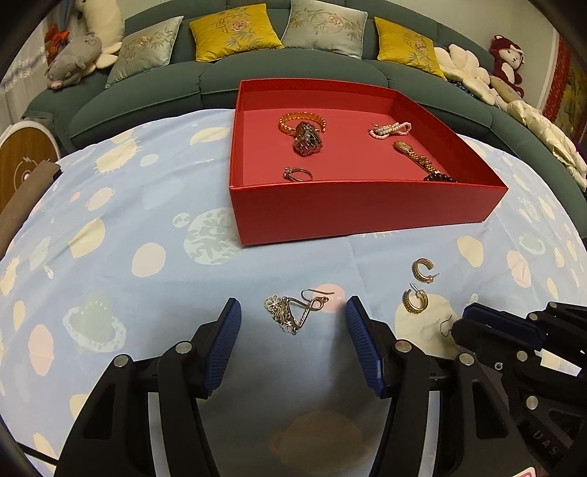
Need depth of the pale blue tablecloth at pixel (x=128, y=220) from the camera. -> 15.7 cm
distance the open red box at pixel (x=367, y=209) and the dark green sofa at pixel (x=220, y=79) -> 78.7 cm
Between point (x=189, y=379) and the open red box at pixel (x=367, y=209), which is at greater depth? -> The open red box at pixel (x=367, y=209)
Depth ordering question: point (x=430, y=333) in front of the dark green sofa at pixel (x=220, y=79) relative to the camera? -> Yes
At what distance from the camera does point (x=400, y=139) appear? -> 25.4 cm
Could you estimate how far point (x=435, y=254) is from the camera? -> 15.0 cm
